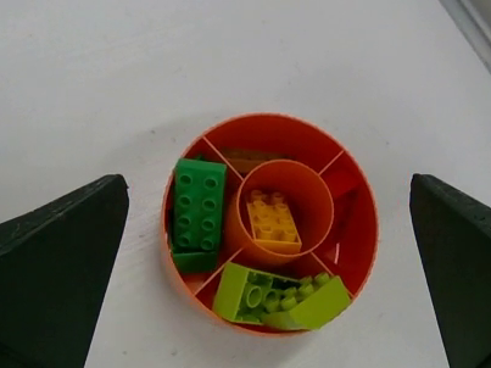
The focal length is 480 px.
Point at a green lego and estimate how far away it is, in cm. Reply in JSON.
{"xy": [311, 306], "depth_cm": 28.4}
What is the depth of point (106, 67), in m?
0.424
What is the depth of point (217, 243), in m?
0.322
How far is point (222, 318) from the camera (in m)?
0.281
